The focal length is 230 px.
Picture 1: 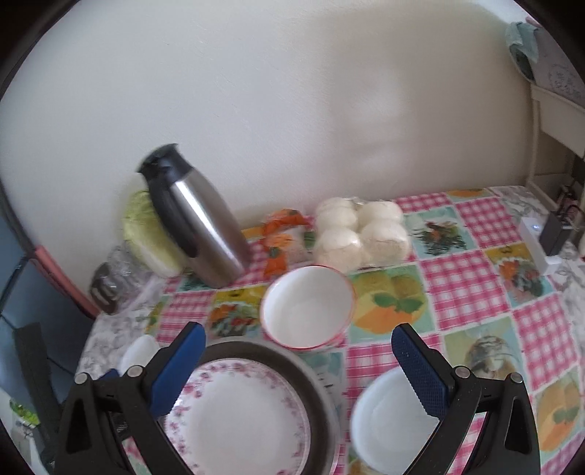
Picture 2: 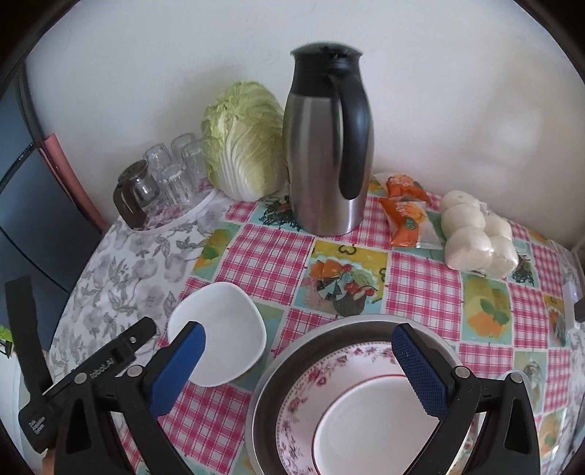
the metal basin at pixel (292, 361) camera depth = 19 centimetres
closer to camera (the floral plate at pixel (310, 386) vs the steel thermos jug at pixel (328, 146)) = the floral plate
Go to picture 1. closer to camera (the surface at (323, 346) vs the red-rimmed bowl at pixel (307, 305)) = the surface at (323, 346)
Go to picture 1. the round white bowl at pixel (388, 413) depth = 17 centimetres
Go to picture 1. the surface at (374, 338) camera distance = 26 centimetres
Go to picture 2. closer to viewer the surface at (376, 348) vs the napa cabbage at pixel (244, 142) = the surface at (376, 348)
